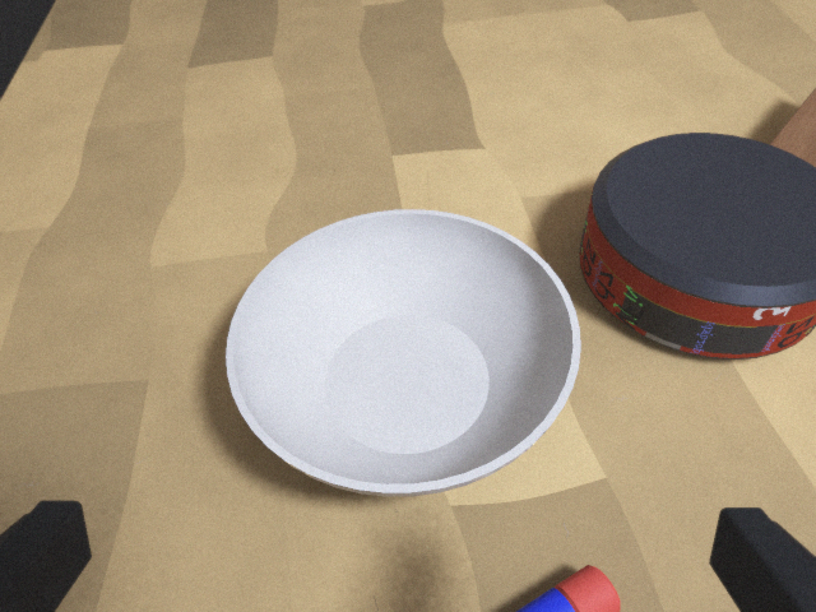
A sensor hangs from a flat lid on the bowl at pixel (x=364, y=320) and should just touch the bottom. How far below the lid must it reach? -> 2.8 centimeters.
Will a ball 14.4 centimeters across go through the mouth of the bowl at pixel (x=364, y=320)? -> No.
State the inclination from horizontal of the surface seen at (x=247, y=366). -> 64°.
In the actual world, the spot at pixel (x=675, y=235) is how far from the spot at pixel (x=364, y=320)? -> 10.6 centimeters.
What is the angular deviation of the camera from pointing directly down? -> 40°.
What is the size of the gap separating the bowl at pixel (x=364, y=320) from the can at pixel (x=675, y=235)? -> 2.3 centimeters.
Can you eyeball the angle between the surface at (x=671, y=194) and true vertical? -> 90°.
